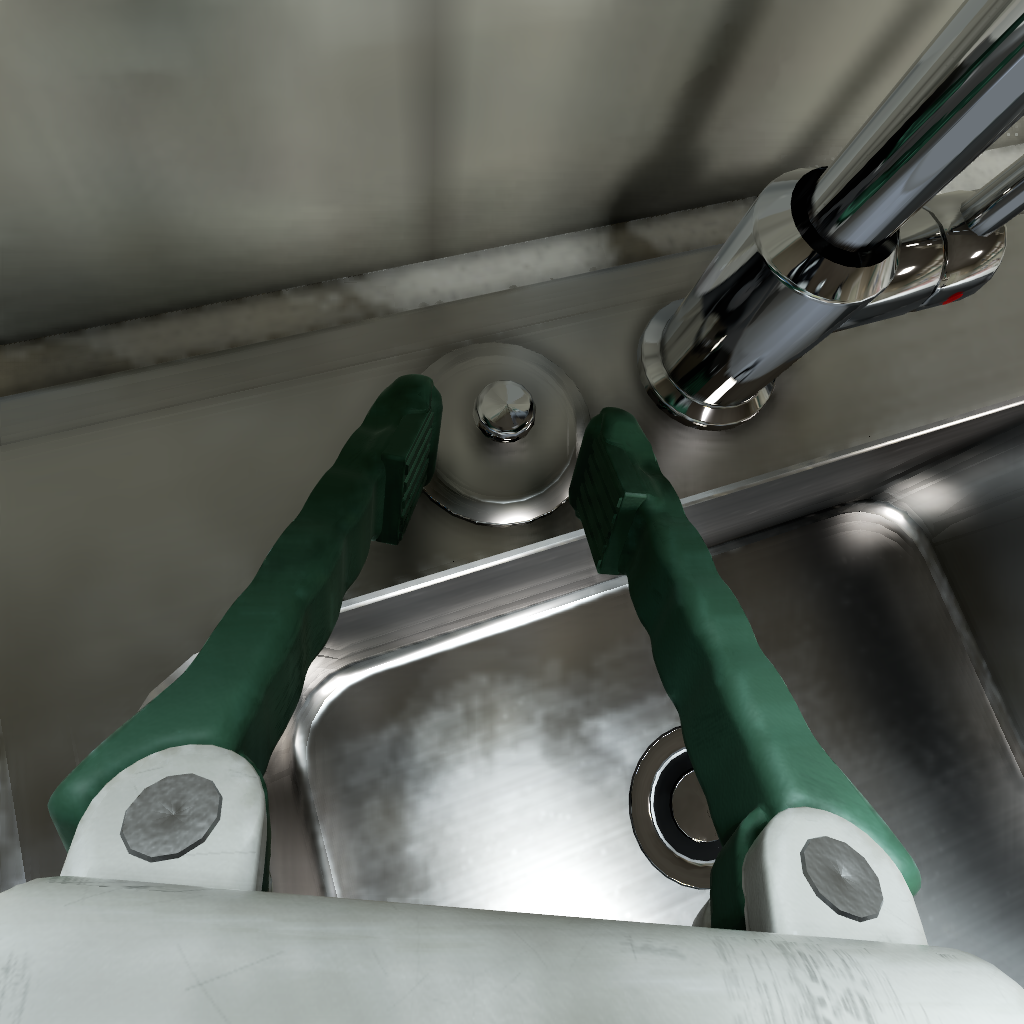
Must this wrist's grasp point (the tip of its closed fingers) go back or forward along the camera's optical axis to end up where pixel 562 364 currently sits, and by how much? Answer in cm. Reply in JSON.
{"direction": "forward", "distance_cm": 5.0}

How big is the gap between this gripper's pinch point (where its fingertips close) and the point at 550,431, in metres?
0.039

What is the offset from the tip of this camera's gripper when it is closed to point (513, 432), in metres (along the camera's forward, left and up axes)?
(0.014, -0.001, 0.006)

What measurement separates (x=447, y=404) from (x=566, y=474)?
1.86 inches

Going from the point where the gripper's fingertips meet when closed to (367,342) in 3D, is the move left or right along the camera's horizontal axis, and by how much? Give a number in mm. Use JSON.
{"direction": "left", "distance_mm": 50}

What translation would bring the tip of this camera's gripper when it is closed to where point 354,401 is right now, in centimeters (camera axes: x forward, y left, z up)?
(3.6, 5.4, 1.9)

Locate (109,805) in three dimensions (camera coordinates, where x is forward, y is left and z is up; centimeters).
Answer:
(6.4, 4.2, -3.1)

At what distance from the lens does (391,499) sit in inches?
5.56

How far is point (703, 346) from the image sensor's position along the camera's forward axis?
0.195 m

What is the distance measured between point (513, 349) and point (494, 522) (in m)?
0.064

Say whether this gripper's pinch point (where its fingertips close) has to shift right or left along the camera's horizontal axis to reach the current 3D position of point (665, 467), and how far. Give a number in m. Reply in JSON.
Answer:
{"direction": "right", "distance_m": 0.057}

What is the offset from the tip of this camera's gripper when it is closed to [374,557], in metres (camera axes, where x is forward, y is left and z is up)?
(0.024, 0.044, -0.034)

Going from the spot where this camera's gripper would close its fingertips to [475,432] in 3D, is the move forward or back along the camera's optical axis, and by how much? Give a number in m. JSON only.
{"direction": "forward", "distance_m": 0.030}

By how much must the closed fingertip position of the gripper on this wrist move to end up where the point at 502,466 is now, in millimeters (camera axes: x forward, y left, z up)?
(29, 2, -4)

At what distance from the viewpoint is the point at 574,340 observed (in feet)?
0.750

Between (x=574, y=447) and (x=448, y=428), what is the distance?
44 mm

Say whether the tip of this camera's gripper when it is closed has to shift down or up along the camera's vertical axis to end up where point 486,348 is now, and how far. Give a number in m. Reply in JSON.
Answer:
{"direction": "up", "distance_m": 0.039}

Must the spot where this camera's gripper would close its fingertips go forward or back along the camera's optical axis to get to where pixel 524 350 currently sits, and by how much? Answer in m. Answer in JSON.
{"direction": "forward", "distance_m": 0.043}

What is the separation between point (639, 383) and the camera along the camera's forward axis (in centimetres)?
22.8

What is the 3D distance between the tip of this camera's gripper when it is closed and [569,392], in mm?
52
